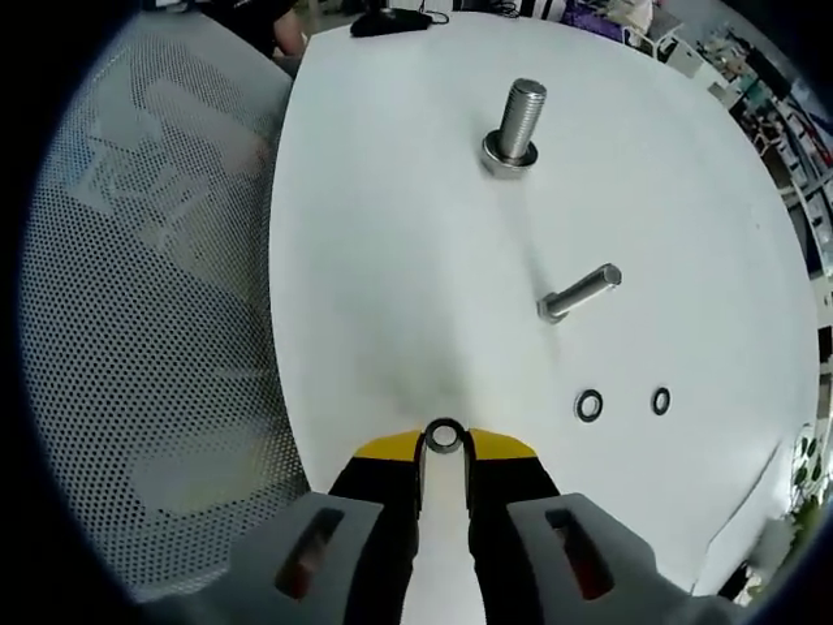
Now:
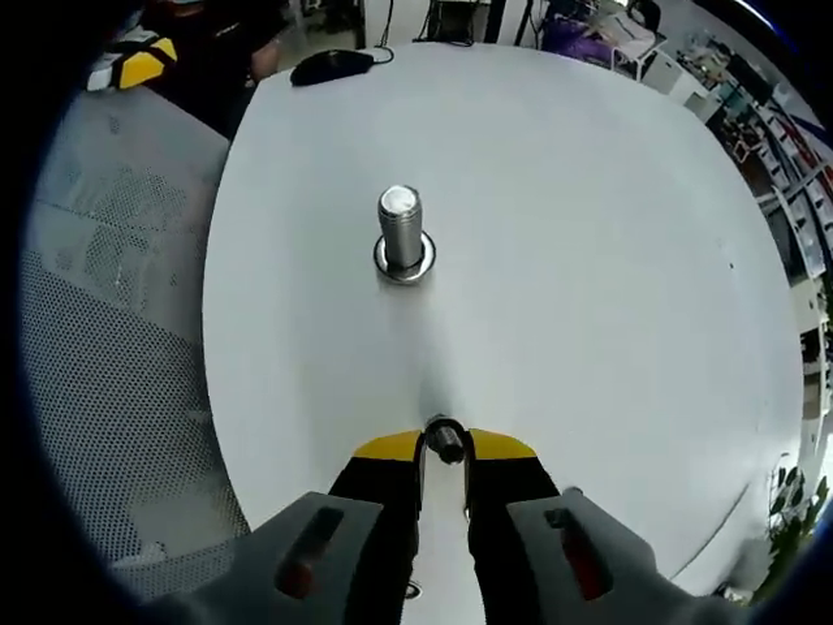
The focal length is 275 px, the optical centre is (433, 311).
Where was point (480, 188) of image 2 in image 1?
[554, 120]
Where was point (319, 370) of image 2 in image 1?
[425, 250]
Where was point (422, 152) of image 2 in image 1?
[498, 90]
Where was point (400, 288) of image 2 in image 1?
[503, 181]
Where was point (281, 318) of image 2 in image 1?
[378, 204]
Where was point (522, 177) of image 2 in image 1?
[585, 119]
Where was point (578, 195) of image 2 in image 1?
[630, 139]
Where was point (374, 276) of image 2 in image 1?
[475, 170]
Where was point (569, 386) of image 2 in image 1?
[651, 284]
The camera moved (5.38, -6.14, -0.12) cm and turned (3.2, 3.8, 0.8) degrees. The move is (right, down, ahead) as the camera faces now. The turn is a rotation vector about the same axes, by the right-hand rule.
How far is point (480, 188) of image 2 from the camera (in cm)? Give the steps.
Match in image 1: (554, 120)
Lens distortion: too large to triangulate
Estimated depth ≈ 19.7 cm
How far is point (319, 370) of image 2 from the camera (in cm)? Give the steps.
Match in image 1: (425, 250)
Lens distortion: too large to triangulate
Estimated depth ≈ 15.3 cm
